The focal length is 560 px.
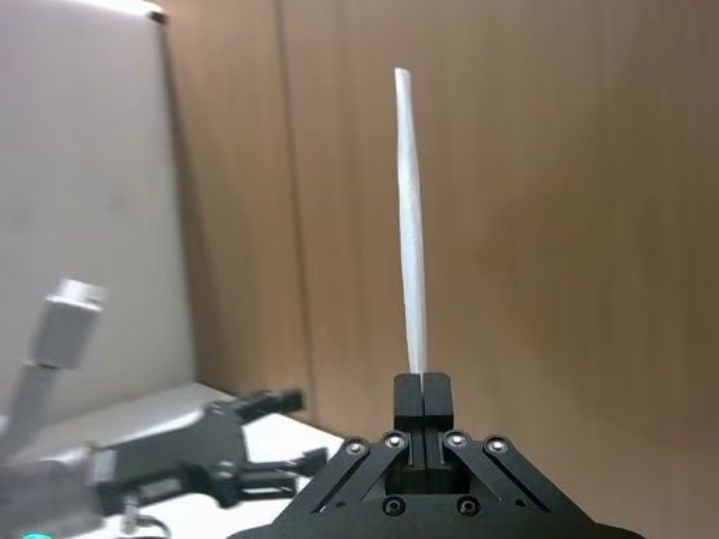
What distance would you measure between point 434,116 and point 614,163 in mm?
197

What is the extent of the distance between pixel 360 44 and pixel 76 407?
0.76m

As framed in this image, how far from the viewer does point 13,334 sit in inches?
34.87

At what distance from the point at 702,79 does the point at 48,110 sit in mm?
914

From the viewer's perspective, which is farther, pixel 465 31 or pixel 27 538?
pixel 465 31

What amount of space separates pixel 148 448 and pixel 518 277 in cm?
34.4

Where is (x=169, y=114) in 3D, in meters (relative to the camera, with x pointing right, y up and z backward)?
(-0.347, 0.284, -1.020)

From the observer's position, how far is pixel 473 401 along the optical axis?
58.8 cm

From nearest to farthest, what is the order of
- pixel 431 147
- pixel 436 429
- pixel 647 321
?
pixel 436 429 < pixel 647 321 < pixel 431 147

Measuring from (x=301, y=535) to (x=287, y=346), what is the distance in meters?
0.75

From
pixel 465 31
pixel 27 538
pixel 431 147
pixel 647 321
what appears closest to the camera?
pixel 27 538

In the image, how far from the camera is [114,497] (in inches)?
14.21

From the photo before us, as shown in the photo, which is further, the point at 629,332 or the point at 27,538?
the point at 629,332

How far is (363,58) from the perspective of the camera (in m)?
0.63

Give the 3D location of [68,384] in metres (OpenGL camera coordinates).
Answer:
(-0.488, -0.194, -0.950)

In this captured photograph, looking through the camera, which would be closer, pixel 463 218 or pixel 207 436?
pixel 207 436

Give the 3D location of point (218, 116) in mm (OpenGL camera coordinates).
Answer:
(-224, 245, -888)

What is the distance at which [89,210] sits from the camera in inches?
37.42

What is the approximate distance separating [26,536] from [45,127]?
2.407 ft

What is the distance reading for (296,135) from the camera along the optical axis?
744mm

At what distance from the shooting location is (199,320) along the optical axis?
106.4 cm

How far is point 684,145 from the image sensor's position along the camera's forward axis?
393 mm

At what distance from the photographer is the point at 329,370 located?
773 mm
